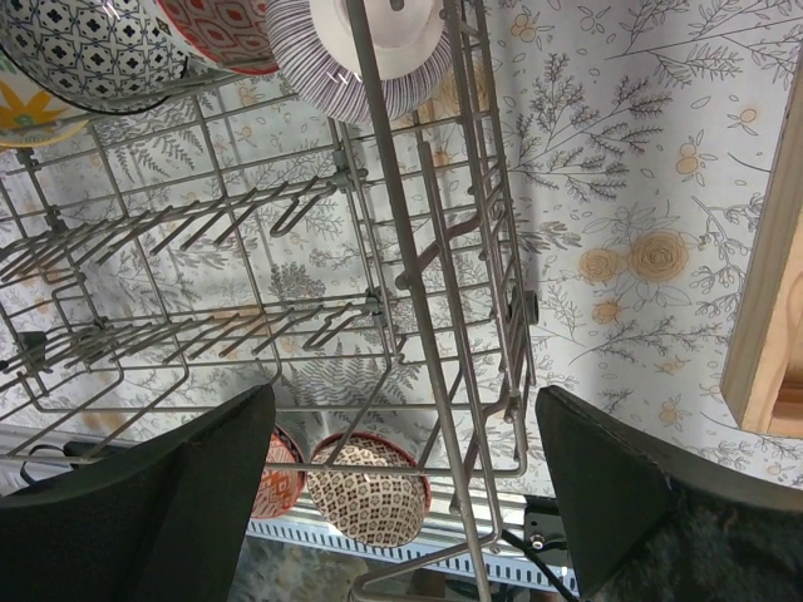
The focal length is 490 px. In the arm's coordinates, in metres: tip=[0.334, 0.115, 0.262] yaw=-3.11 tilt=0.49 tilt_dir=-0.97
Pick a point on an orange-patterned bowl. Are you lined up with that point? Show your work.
Orange-patterned bowl: at (280, 485)
Going straight down, the gripper lands at: (413, 350)
Gap right in the picture ≈ -0.199 m
Gap up in the picture ≈ -0.309 m
Picture right, in the arm's axes = (cos(yaw), sin(yaw)) = (cos(-3.11), sin(-3.11)) = (-1.000, -0.032)
Picture up, in the arm's axes = (-sin(yaw), cos(yaw)) = (0.032, -1.000)
Move = gap right · picture right + gap up · picture up = -0.199 · (-1.000, -0.032) + (-0.309) · (0.032, -1.000) = (0.189, 0.315) m
Target = tip + move = (0.334, 0.115) + (0.189, 0.315) = (0.523, 0.430) m
Length of the move = √(0.189² + 0.315²) = 0.367 m
Lined up (within 0.02 m)? 0.367 ≥ 0.02, so no
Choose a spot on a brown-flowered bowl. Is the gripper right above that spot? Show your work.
Brown-flowered bowl: at (378, 508)
Going straight down, the gripper lands at: (413, 350)
Gap right in the picture ≈ -0.080 m
Gap up in the picture ≈ -0.274 m
Picture right, in the arm's axes = (cos(yaw), sin(yaw)) = (cos(-3.11), sin(-3.11)) = (-1.000, -0.032)
Picture up, in the arm's axes = (-sin(yaw), cos(yaw)) = (0.032, -1.000)
Move = gap right · picture right + gap up · picture up = -0.080 · (-1.000, -0.032) + (-0.274) · (0.032, -1.000) = (0.071, 0.277) m
Target = tip + move = (0.334, 0.115) + (0.071, 0.277) = (0.405, 0.392) m
Length of the move = √(0.071² + 0.277²) = 0.286 m
Lined up (within 0.02 m)? 0.286 ≥ 0.02, so no
